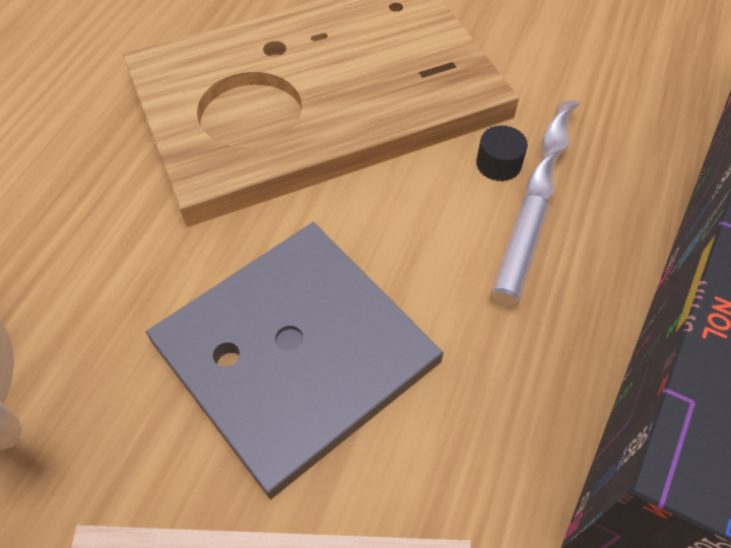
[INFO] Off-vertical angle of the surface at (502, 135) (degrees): 90
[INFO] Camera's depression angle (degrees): 58
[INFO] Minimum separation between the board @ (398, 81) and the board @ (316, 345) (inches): 1
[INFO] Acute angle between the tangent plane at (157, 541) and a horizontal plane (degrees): 0
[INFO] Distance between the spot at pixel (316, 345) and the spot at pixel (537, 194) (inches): 5
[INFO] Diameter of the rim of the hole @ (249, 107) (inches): 2
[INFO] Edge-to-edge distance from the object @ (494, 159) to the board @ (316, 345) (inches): 3
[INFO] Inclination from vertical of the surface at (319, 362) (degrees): 90
